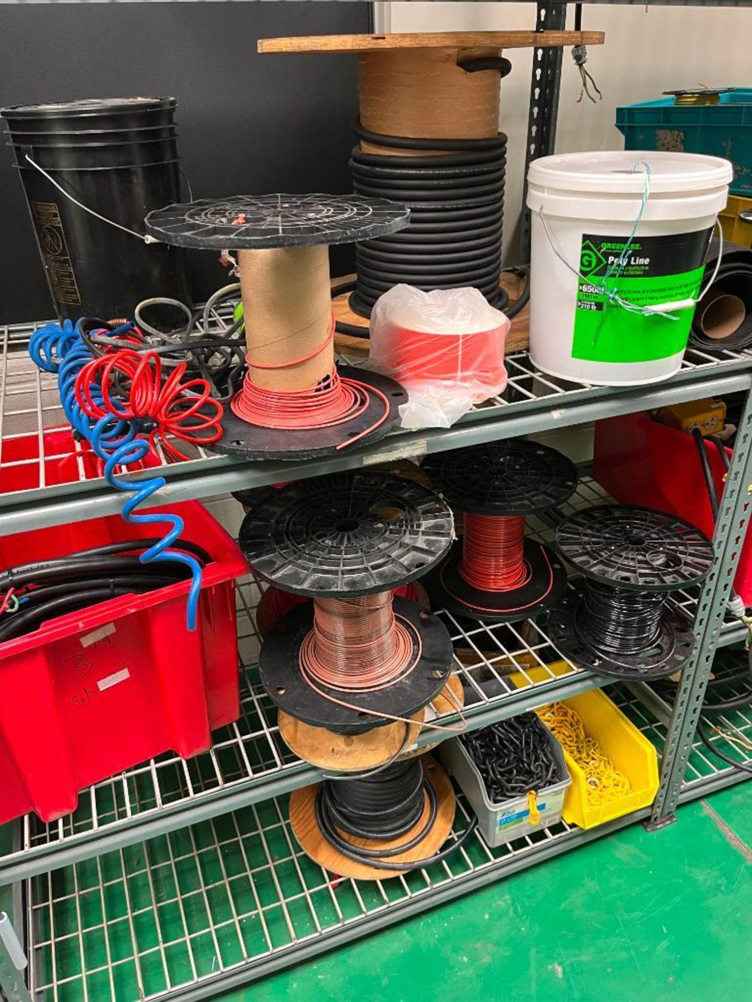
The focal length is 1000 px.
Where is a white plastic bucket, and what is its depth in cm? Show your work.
Position in the image: (600, 238)
Edge pixels: (584, 381), (650, 150)
Size in pixels = √((650 − 584)² + (381 − 150)²) = 240 px
Physical size ≈ 33.1 cm
Distance from the camera = focal length × physical size ÷ size in pixels = 1000 × 33.1 ÷ 240 = 137.9 cm
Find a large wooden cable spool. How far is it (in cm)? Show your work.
Position in the image: (424, 112)
Edge pixels: (364, 353), (439, 34)
Size in pixels = √((439 − 364)² + (353 − 34)²) = 328 px
Physical size ≈ 48.0 cm
Distance from the camera = focal length × physical size ÷ size in pixels = 1000 × 48.0 ÷ 328 = 146.3 cm
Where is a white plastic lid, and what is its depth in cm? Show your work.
Position in the image: (626, 177)
Edge pixels: (527, 171), (732, 171)
Size in pixels = 732 − 527 = 205 px
Physical size ≈ 27.8 cm
Distance from the camera = focal length × physical size ÷ size in pixels = 1000 × 27.8 ÷ 205 = 135.6 cm
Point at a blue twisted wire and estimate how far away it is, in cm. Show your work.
Position in the image: (110, 443)
Edge pixels: (44, 325), (195, 626)
Size in pixels = √((195 − 44)² + (626 − 325)²) = 337 px
Physical size ≈ 42.8 cm
Distance from the camera = focal length × physical size ÷ size in pixels = 1000 × 42.8 ÷ 337 = 127.0 cm
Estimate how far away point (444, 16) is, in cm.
187.8
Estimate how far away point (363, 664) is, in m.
1.53
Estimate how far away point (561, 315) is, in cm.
143.2
